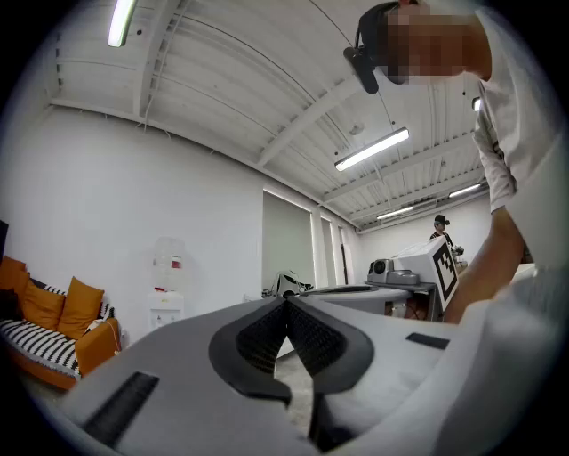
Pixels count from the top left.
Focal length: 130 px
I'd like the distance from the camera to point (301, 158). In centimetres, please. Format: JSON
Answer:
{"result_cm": 222}
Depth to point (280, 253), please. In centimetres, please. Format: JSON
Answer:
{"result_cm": 228}
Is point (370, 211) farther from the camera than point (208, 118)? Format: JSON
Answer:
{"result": true}
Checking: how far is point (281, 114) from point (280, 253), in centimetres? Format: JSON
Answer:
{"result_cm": 212}
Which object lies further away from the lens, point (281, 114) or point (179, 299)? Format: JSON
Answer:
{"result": "point (281, 114)"}
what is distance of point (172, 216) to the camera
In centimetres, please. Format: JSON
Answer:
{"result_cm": 123}
